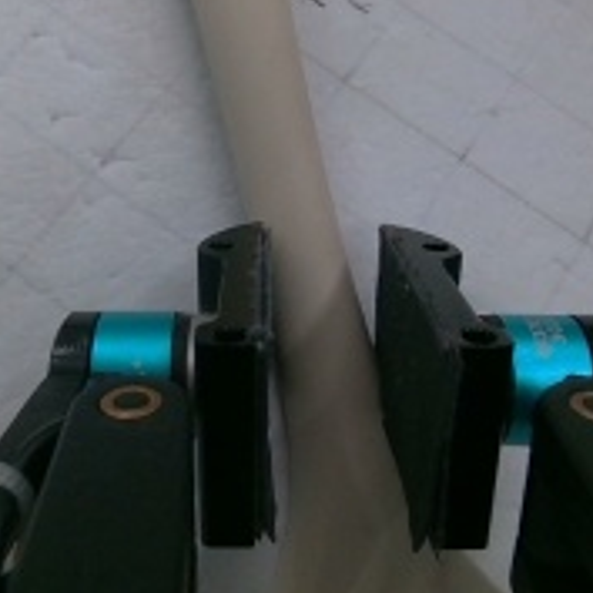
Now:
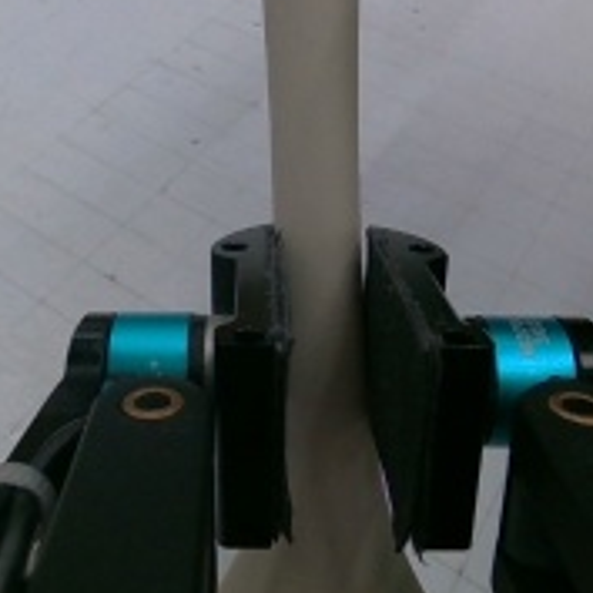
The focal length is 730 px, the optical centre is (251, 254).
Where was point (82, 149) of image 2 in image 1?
out of view
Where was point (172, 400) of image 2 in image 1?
on the gripper
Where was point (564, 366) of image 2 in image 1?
on the gripper
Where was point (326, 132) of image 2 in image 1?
moved
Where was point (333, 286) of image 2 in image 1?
moved
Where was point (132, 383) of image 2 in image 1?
on the gripper
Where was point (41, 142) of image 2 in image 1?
out of view
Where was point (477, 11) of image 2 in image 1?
out of view
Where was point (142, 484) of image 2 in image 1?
on the gripper
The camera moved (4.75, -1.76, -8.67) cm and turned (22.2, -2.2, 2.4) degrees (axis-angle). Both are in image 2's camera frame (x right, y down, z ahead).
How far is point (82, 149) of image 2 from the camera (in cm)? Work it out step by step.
Same point in image 1: out of view, so can't triangulate
Depth by eye ≈ 27.2 cm
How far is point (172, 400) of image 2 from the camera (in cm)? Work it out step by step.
Same point in image 1: it moves with the camera, so can't triangulate
Depth by eye ≈ 6.9 cm
